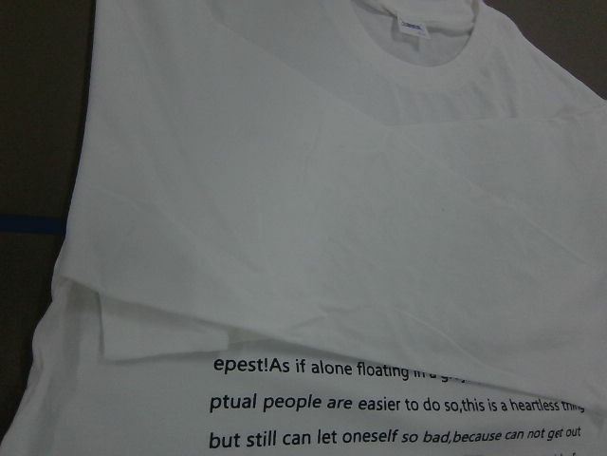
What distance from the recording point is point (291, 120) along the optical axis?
0.33m

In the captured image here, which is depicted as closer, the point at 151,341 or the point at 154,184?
the point at 151,341

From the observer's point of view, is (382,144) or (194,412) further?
(382,144)

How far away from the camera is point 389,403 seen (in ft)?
1.01

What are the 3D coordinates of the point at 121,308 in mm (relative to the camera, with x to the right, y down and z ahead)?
(-105, 45, 254)

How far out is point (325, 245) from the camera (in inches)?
12.46

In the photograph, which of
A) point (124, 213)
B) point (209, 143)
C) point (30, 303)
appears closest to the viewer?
point (30, 303)

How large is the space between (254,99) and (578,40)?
1.353 ft

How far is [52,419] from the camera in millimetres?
230

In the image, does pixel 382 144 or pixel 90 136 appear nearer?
pixel 90 136

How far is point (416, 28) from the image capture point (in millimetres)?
401

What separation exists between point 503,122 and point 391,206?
0.16 m

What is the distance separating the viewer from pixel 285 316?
290 millimetres

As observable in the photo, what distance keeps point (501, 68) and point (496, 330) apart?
10.04 inches

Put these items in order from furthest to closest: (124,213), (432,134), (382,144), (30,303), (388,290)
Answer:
(432,134)
(382,144)
(388,290)
(124,213)
(30,303)

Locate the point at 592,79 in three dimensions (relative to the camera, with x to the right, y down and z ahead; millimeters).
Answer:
(326, -171, 496)

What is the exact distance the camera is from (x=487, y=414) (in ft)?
1.11

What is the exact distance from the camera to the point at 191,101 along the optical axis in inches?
11.90

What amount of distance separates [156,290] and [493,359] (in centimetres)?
26.4

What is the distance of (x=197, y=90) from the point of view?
1.004 feet

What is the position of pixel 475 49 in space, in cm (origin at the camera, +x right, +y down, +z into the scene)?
(16.6, -17.5, 42.7)

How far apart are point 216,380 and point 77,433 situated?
0.08m

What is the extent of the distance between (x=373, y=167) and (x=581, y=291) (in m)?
0.23
